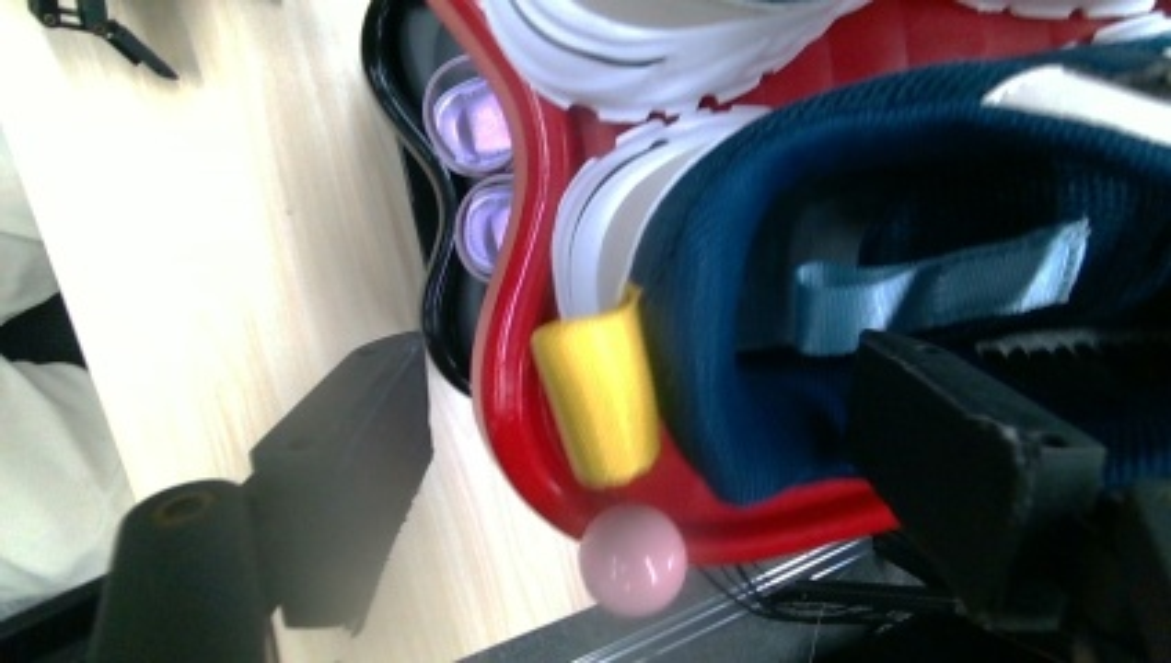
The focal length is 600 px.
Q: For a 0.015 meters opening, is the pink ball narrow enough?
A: nope
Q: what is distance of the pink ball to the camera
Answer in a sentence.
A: The distance from the camera to the pink ball comes out to 0.165 meters.
